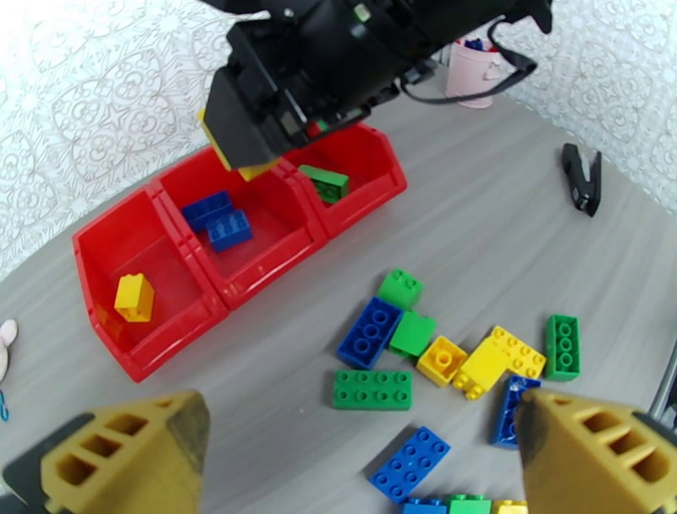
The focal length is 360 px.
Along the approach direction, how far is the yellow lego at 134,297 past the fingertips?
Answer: 19.0 centimeters
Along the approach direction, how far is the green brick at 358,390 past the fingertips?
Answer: 13.0 centimeters
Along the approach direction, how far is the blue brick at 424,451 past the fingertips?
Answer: 7.9 centimeters
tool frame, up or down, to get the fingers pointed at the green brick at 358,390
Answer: Down
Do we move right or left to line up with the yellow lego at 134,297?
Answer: Left
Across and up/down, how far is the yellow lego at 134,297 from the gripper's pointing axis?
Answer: Left by 22.5 centimeters, down by 10.1 centimeters
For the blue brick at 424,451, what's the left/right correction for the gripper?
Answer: Right by 5.3 centimeters
